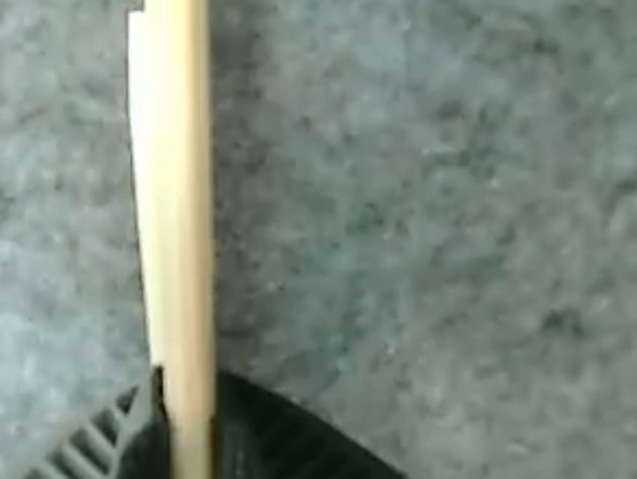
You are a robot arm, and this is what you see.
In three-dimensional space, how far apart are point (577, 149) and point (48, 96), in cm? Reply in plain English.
I'd say 6.2 cm.
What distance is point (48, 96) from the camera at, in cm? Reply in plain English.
10.8 cm, roughly.
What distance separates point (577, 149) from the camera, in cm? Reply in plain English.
Close to 11.8 cm.
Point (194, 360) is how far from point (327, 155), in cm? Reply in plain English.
approx 2.8 cm
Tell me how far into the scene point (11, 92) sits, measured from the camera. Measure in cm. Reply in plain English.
Close to 10.7 cm.
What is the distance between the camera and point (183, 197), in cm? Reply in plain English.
About 10.8 cm from the camera.
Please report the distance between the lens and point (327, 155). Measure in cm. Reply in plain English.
Point (327, 155) sits about 11.5 cm away.
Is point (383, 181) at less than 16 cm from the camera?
yes
